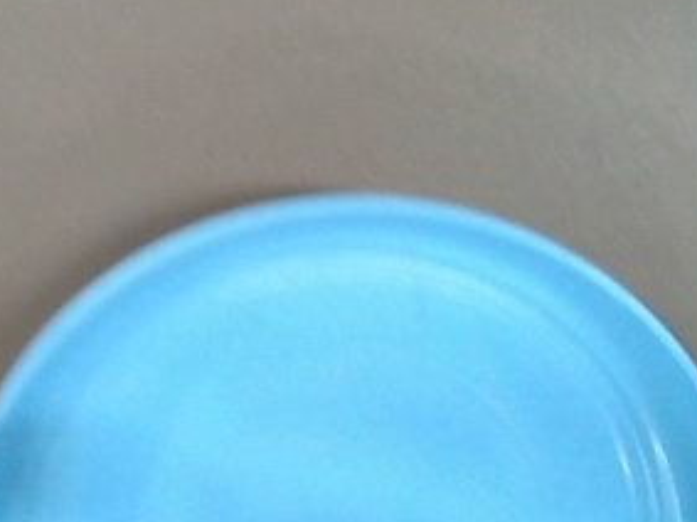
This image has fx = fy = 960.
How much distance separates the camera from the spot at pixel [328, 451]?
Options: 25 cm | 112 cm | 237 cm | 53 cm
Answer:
25 cm
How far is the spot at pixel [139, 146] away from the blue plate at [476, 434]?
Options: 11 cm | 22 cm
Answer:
11 cm
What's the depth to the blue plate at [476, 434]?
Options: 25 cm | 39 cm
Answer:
25 cm
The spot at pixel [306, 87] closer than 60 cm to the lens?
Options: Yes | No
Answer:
Yes
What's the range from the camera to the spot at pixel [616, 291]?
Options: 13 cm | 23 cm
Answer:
23 cm
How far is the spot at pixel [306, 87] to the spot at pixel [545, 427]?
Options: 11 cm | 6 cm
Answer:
11 cm
